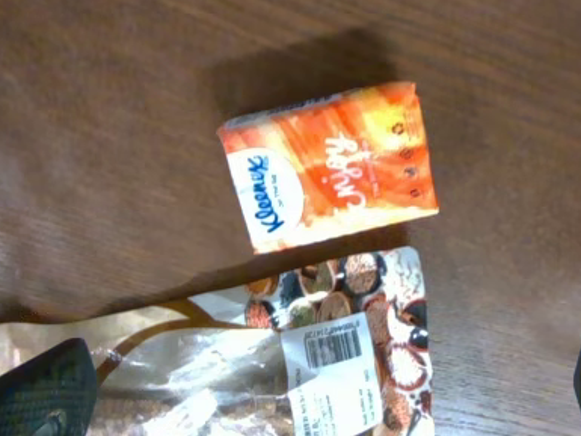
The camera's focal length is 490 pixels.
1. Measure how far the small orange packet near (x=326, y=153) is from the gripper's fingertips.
Roughly 9.9 centimeters.
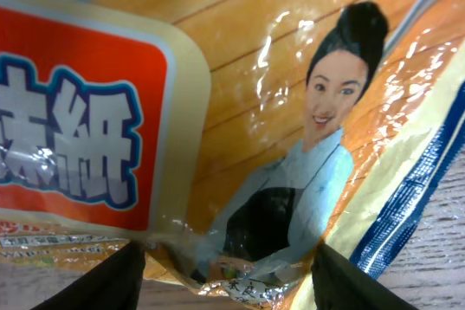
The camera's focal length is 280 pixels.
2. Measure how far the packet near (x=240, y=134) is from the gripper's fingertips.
Roughly 4.7 centimeters.
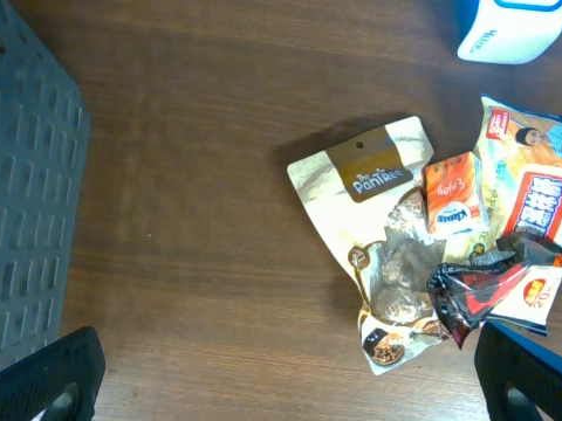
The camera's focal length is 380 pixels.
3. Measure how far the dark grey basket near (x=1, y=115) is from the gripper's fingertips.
Roughly 26.7 centimeters.
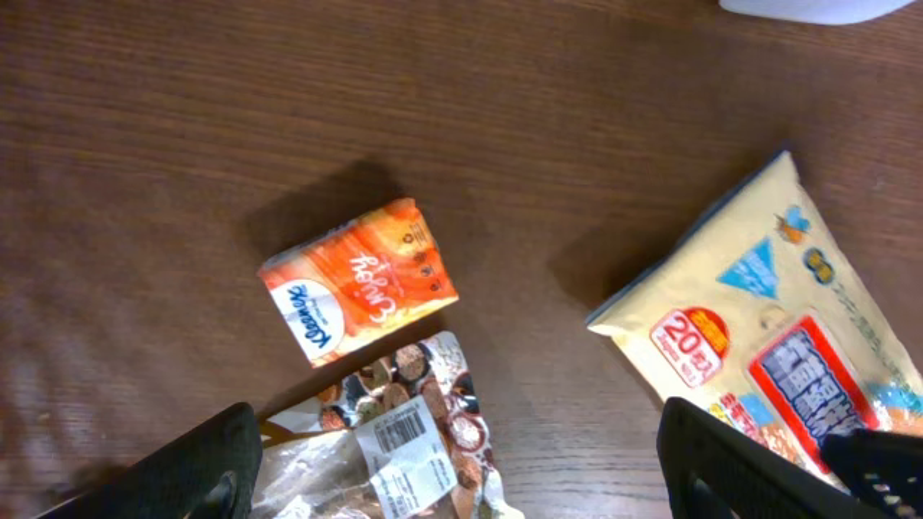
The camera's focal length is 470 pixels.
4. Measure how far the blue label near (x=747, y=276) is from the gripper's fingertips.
Roughly 19.8 centimeters.
